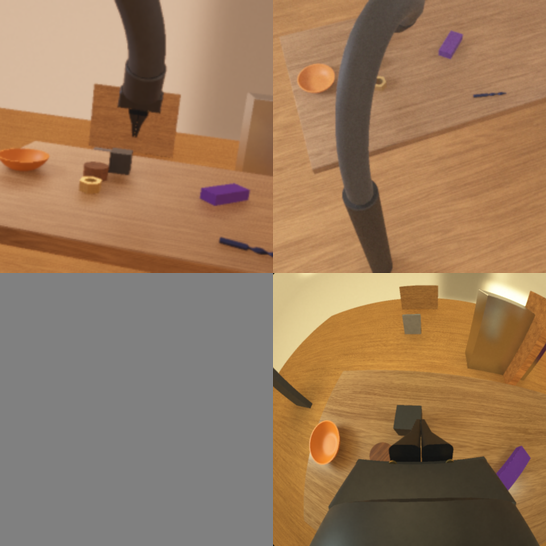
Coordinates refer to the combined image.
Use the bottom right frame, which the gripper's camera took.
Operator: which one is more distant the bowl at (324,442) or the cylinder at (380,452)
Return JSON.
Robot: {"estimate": "bowl"}
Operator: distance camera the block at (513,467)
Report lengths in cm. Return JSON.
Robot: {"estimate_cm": 16.8}
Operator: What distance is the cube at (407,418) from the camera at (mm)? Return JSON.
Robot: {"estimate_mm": 221}
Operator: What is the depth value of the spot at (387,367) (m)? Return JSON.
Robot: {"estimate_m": 1.367}
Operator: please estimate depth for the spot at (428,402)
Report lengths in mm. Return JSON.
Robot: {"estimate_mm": 284}
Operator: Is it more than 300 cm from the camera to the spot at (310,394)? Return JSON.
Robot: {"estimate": false}
